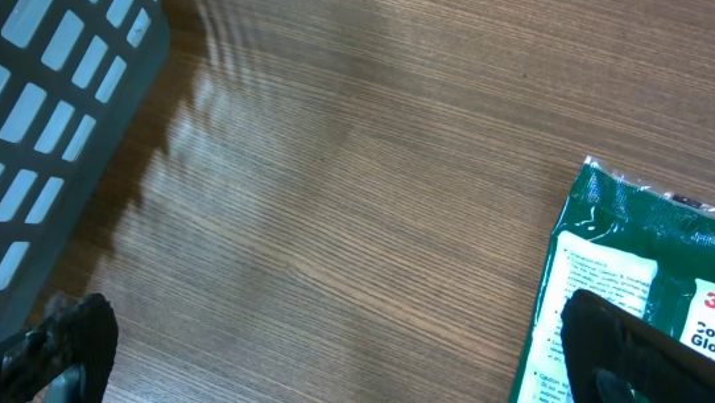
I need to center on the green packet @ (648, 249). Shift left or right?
right

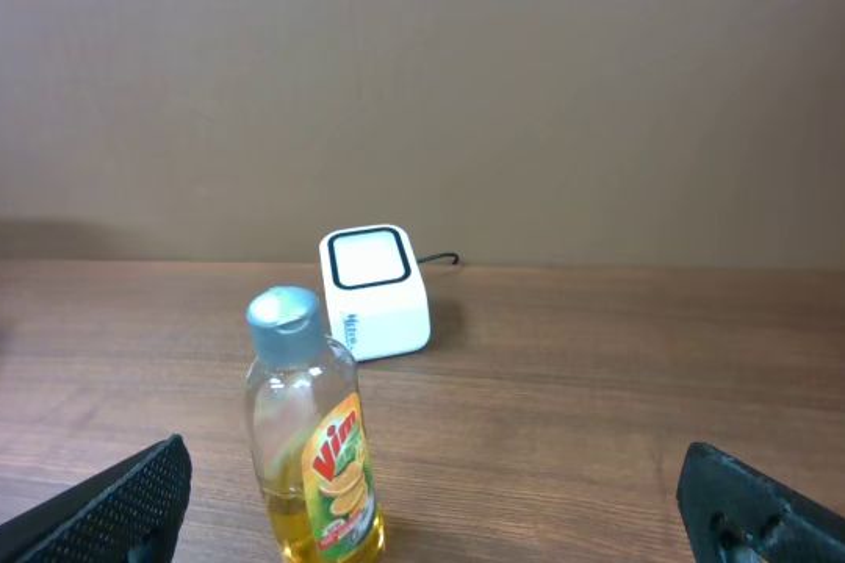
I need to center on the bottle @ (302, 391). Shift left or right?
left

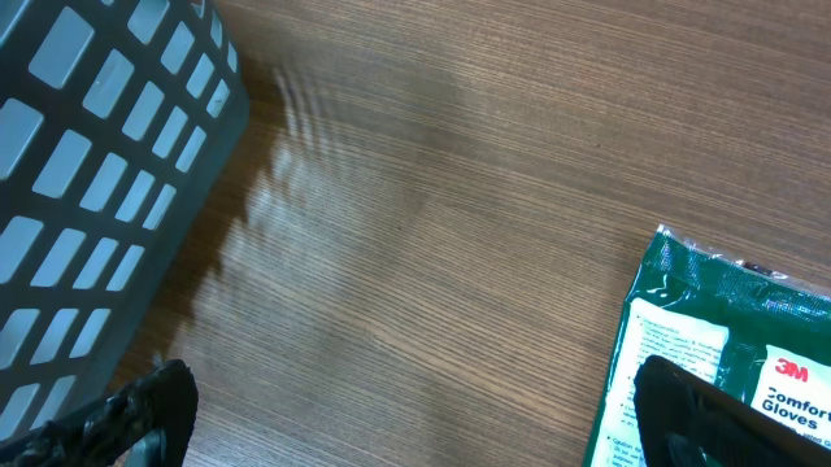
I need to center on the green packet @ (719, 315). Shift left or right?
right

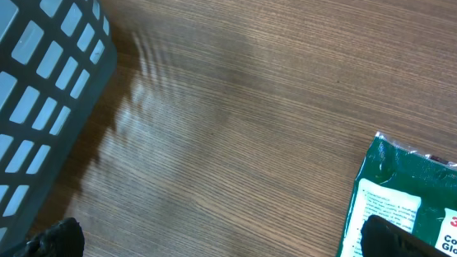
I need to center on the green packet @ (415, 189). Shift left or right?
right

